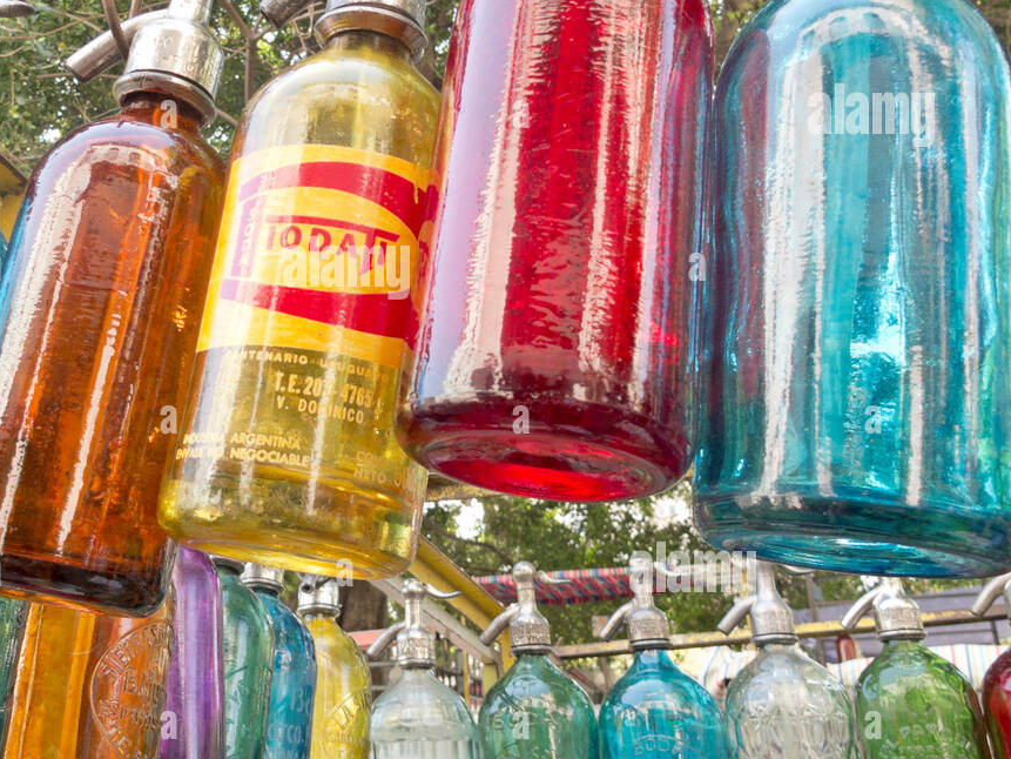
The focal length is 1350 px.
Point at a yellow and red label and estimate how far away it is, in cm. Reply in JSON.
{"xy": [317, 253], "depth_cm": 53.4}
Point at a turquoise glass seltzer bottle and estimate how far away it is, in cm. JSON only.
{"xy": [864, 237], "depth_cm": 48.5}
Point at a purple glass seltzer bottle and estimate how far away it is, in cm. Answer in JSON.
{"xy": [193, 690], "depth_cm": 80.1}
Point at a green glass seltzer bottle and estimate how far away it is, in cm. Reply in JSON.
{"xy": [921, 732], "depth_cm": 95.5}
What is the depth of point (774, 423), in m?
0.472
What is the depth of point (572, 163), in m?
0.487
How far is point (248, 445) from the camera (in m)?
0.513
